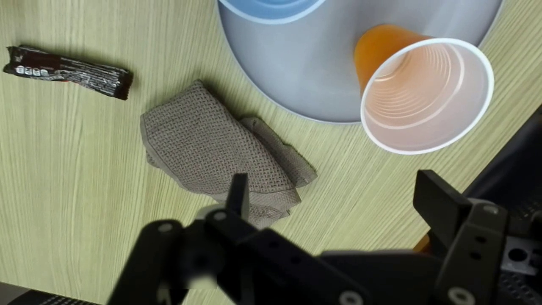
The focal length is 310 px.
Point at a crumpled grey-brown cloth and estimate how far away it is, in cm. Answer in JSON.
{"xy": [216, 144], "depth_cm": 35.5}
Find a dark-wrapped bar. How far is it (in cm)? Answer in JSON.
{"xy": [70, 72], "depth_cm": 32.4}
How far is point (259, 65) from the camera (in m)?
0.331
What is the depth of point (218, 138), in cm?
34.9
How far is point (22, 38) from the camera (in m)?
0.337
